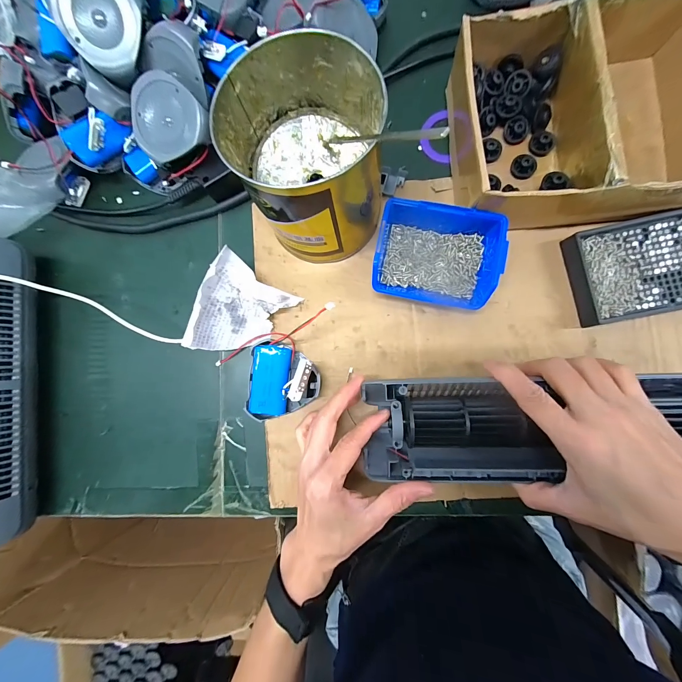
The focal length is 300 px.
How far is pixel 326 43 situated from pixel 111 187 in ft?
0.952

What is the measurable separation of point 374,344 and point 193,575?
671 mm

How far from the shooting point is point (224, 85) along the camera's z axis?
21.2 cm

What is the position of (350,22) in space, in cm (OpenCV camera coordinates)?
(0.9, -32.4, 30.0)

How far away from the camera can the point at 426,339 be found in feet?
0.998

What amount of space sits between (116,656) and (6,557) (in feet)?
1.365

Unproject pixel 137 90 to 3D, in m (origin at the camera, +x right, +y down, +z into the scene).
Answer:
(-0.195, -0.239, 0.282)

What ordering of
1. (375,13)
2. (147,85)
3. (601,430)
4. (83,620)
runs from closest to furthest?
(601,430) → (147,85) → (375,13) → (83,620)

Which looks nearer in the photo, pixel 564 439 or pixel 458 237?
pixel 564 439

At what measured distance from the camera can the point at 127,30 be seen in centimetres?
27.1

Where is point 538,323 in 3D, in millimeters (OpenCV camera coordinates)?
(199, -18, 297)

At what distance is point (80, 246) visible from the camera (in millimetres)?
346

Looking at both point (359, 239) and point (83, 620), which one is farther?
point (83, 620)

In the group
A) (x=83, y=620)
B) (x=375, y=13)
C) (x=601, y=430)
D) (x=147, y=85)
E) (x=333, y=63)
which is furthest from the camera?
(x=83, y=620)

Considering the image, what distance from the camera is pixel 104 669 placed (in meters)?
0.728

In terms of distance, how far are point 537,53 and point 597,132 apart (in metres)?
0.120

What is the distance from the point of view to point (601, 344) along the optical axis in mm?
291

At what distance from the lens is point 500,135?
310 millimetres

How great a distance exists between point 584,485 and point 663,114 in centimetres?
36.2

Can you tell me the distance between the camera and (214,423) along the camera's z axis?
0.317 metres

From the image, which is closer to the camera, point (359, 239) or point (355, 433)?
point (355, 433)

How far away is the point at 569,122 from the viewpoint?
0.276 m

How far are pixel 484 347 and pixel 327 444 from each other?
0.181m
